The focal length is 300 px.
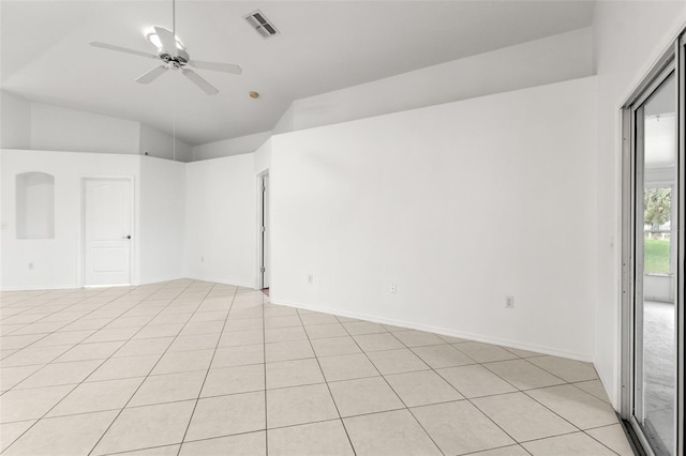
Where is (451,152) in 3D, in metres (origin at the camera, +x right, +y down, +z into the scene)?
(1.19, -0.83, 3.31)

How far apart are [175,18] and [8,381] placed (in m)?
3.72

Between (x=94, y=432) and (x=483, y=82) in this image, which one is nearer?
(x=94, y=432)

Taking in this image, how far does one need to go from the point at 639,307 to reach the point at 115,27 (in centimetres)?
557

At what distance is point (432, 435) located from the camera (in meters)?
1.76

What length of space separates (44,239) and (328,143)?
5817mm

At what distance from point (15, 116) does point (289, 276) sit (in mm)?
5975

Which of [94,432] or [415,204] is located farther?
[415,204]

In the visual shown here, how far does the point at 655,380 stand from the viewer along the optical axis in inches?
74.3

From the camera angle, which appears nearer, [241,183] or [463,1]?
[463,1]

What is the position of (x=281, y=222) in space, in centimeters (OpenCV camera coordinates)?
(-93, -9, 458)

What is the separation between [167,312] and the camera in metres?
4.27

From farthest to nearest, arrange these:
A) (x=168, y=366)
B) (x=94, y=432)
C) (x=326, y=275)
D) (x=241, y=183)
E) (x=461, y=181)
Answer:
(x=241, y=183), (x=326, y=275), (x=461, y=181), (x=168, y=366), (x=94, y=432)

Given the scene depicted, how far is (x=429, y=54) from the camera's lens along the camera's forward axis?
3.67 metres

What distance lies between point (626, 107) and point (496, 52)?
1.98m

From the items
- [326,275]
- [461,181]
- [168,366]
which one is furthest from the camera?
[326,275]

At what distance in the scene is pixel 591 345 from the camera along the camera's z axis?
2711 mm

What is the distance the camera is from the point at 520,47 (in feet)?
11.3

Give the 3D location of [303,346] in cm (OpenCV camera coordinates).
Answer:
(-40, 121, 308)

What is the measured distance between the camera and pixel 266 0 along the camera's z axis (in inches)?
116

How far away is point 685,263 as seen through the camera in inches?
48.8

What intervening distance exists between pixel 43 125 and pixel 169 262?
3490mm

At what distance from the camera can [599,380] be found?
2385 mm
